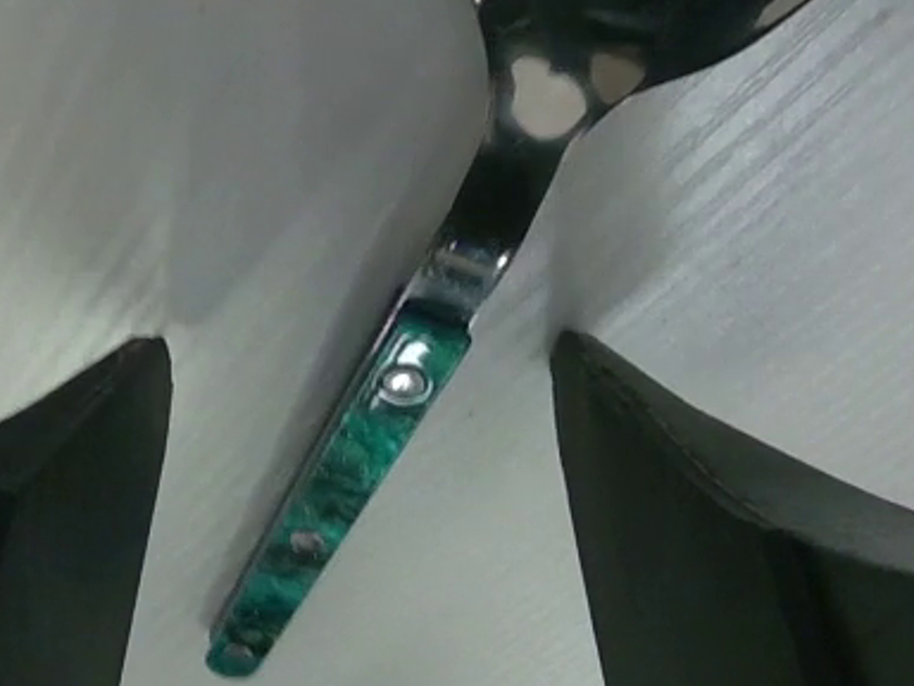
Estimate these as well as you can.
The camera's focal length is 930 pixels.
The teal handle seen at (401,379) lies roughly 1.0 centimetres from the fingertips.
